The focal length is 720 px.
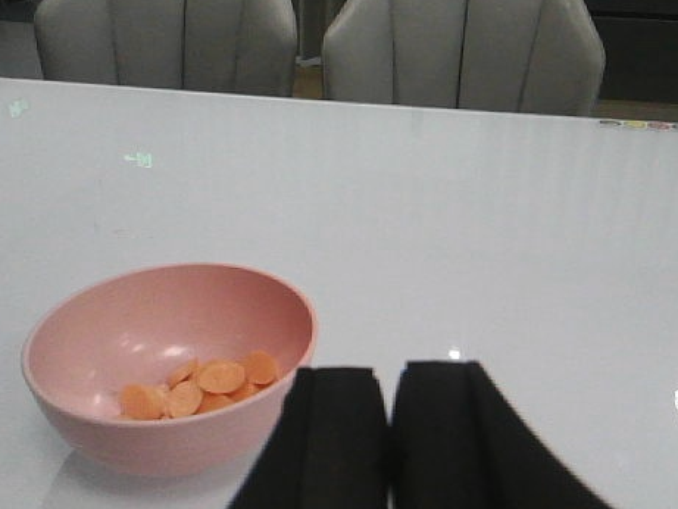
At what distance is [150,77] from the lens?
4.434 feet

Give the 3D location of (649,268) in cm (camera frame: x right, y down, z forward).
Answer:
(23.1, 1.0, 52.6)

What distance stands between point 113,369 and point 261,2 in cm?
98.1

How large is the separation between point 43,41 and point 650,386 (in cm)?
118.4

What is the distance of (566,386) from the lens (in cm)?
40.6

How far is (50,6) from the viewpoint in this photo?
1253 mm

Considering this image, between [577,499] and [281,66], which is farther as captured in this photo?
[281,66]

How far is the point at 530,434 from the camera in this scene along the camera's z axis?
93 millimetres

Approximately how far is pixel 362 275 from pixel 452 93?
2.690ft

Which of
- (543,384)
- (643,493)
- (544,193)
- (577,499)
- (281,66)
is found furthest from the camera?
(281,66)

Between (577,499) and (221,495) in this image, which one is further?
(221,495)

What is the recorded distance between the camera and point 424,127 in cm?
80.6

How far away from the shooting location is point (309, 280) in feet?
1.672

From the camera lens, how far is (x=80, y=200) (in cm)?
63.0

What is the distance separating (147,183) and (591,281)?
1.297 feet

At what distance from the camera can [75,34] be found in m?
1.278

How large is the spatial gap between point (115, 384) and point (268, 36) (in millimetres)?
947

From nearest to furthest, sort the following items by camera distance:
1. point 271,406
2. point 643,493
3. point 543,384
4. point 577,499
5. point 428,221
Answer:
point 577,499 < point 271,406 < point 643,493 < point 543,384 < point 428,221

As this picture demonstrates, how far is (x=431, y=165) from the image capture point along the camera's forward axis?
2.321 ft

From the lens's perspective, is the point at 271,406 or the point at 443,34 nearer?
the point at 271,406

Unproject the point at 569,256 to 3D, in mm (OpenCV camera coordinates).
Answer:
(176, 2, 540)

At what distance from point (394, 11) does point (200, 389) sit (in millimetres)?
982

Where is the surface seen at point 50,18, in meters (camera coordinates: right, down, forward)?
(-0.490, -0.403, 1.253)
